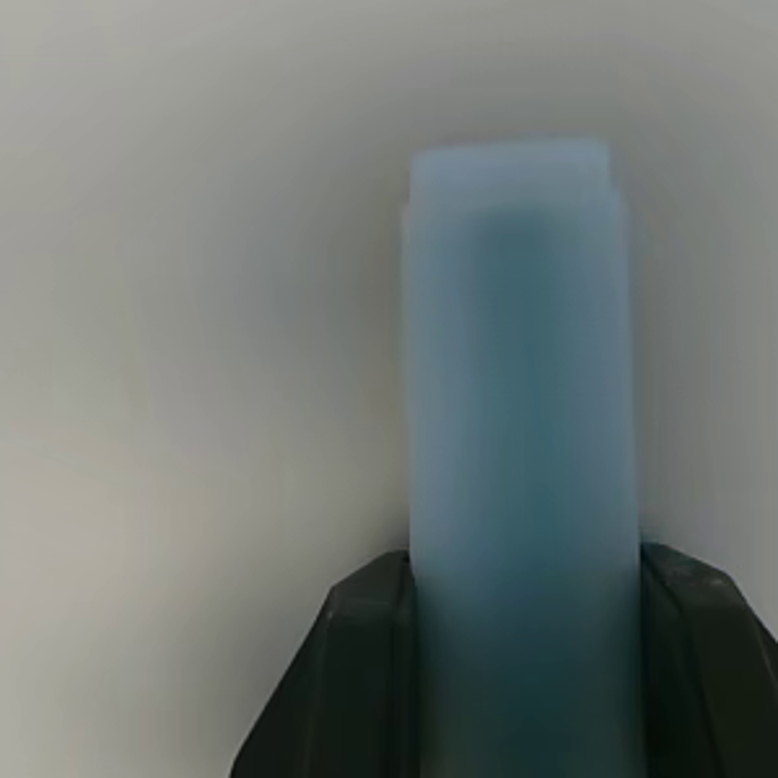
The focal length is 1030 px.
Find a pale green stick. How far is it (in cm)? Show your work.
Pixel: (517, 442)
Opposite edges: (413, 574), (636, 563)
Apparent span = √((636 − 413)² + (574 − 563)²) = 223 px
Real span ≈ 2.4 cm
Depth = focal length × real span ÷ apparent span = 1030 × 2.4 ÷ 223 = 11.1 cm
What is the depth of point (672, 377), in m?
0.13
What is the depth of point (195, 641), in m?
0.13
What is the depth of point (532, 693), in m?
0.11
